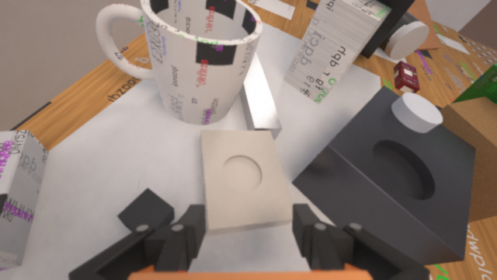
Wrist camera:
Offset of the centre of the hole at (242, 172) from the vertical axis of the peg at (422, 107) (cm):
15.7 centimetres
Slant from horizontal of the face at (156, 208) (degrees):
0 degrees
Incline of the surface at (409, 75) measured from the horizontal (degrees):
0 degrees
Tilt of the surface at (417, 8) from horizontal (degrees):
27 degrees
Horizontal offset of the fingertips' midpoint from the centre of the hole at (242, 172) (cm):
4.2 centimetres
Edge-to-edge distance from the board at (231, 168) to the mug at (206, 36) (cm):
1.6 centimetres
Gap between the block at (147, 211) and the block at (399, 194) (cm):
10.2 centimetres
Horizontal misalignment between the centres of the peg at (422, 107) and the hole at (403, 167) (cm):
7.0 centimetres
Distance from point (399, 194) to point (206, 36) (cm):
20.6 centimetres
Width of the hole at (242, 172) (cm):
3.2 centimetres
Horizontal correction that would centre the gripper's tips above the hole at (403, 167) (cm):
11.6 centimetres
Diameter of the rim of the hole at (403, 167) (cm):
4.8 centimetres
